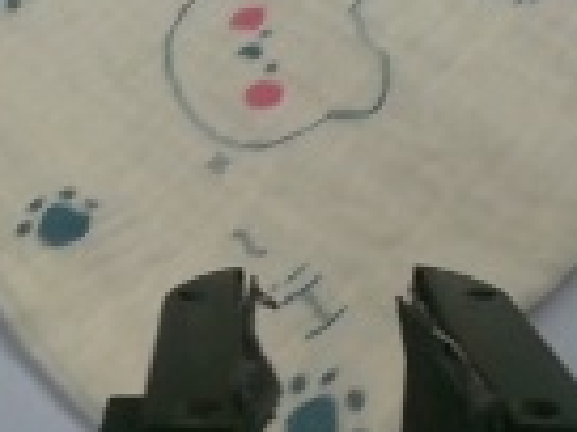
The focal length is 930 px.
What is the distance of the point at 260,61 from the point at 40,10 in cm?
6.0

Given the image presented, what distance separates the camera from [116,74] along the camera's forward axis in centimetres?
21.2

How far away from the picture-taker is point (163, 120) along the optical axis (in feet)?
0.661

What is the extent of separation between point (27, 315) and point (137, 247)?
0.025 m

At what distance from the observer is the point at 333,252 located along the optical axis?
177mm

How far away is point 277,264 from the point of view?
0.177 m

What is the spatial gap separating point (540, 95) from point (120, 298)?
9.4cm

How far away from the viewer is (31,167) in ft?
0.651

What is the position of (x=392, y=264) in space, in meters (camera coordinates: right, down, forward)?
(0.019, 0.009, 0.174)

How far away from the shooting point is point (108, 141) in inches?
7.88

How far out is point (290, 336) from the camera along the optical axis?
16.8 centimetres

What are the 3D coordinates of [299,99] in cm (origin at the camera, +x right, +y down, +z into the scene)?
(0.2, -2.5, 20.1)

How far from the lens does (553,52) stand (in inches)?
7.86

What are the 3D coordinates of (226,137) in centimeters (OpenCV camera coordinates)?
(-1.3, -1.6, 19.7)

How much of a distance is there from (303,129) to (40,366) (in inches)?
2.86

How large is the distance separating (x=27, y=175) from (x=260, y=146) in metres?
0.051

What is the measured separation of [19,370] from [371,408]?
0.066 metres

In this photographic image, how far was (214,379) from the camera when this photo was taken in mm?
82
